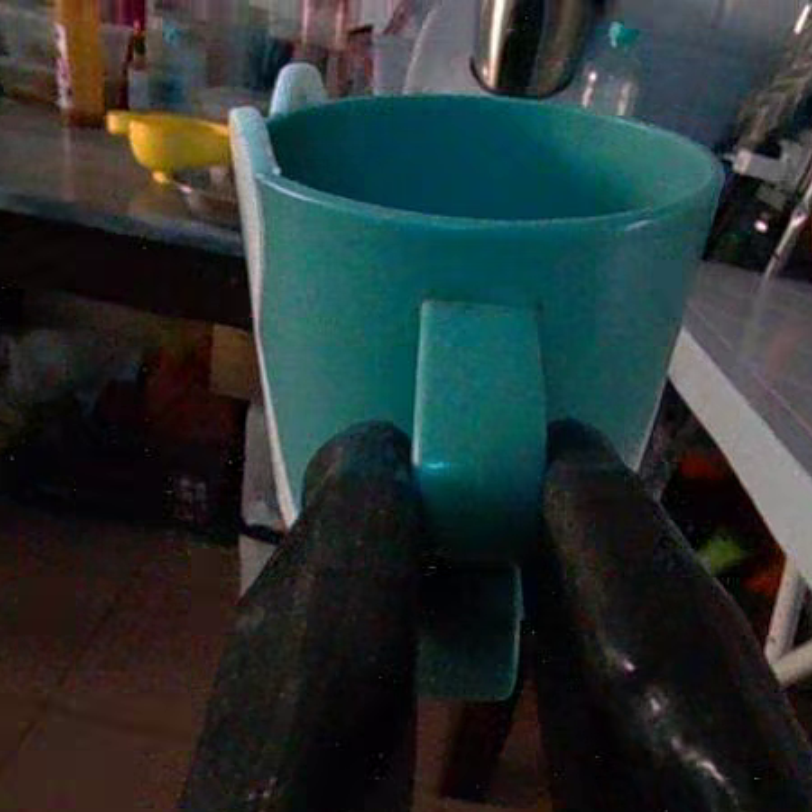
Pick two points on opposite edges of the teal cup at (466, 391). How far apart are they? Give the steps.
Physical size ≈ 7.1 cm
Endpoints: (259, 342), (647, 434)
Size in the image = √((647 - 259)² + (434 - 342)²) = 399 px
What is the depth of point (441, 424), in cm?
8.0
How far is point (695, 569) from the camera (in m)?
0.065
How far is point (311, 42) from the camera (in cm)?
100.2
